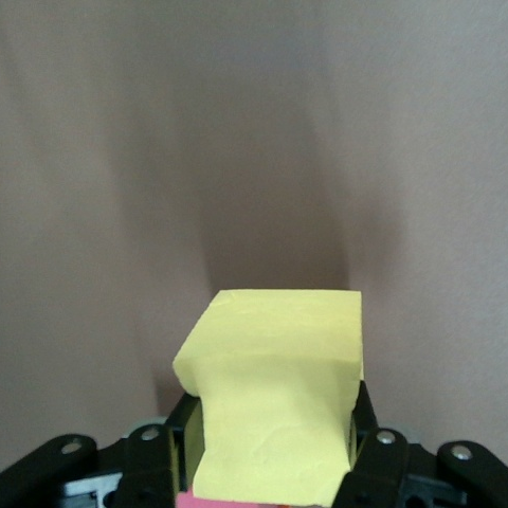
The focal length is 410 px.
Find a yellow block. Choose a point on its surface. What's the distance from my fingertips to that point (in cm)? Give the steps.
Where the fingertips would meet: at (279, 413), depth: about 16.4 cm
Yellow block: at (270, 359), depth: about 13.0 cm
Ahead = object depth - fingertip depth = 13.0 - 16.4 = -3.4 cm
Right of the fingertips: about -0.1 cm
Down from the fingertips: about -3.0 cm
Total distance = sqrt(ahead^2 + right^2 + down^2) = sqrt((-3.4)^2 + (-0.1)^2 + (-3.0)^2) = 4.5 cm
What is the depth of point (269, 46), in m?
0.19
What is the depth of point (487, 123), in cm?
17.6
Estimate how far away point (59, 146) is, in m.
0.23
